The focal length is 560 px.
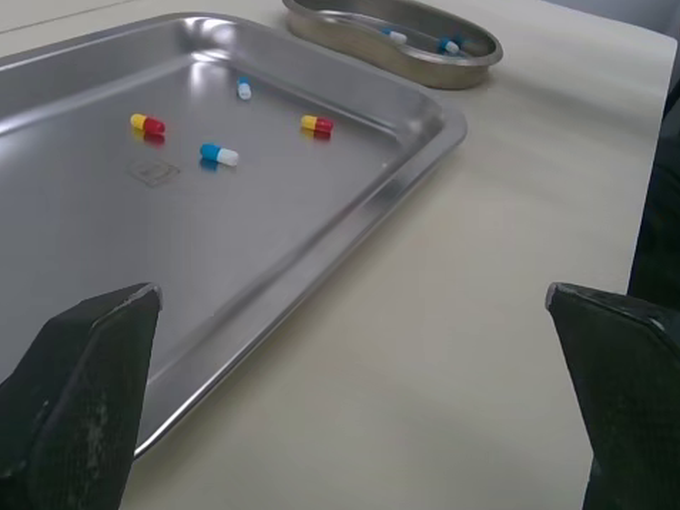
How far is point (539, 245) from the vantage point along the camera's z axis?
0.270 metres

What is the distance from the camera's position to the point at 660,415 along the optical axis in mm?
73

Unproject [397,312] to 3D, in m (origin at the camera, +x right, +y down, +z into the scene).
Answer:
(0.022, 0.022, 0.216)

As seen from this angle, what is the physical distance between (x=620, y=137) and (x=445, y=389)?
276 mm

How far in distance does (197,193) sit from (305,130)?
90 millimetres

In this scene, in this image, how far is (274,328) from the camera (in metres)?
0.179

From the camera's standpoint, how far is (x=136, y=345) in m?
0.087

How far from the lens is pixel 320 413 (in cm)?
17.5

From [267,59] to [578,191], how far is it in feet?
0.683

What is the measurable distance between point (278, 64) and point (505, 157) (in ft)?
0.509

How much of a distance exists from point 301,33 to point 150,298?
370 millimetres

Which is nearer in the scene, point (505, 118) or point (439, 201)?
point (439, 201)

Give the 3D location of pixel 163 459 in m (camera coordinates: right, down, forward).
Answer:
(-0.048, 0.056, 0.152)

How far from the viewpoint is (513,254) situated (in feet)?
0.854

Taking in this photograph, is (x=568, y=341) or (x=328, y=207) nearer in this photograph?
(x=568, y=341)

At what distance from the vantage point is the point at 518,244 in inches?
10.52

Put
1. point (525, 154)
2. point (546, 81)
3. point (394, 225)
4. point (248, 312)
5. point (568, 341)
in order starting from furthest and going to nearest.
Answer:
point (546, 81), point (525, 154), point (394, 225), point (248, 312), point (568, 341)

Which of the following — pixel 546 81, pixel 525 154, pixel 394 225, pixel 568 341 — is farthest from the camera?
pixel 546 81

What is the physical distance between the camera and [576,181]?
12.78 inches

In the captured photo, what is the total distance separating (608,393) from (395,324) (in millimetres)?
128

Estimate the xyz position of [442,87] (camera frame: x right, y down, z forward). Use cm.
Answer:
(7.3, -12.0, 40.3)

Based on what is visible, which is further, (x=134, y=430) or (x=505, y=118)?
(x=505, y=118)

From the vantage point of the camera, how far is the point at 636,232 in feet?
0.969
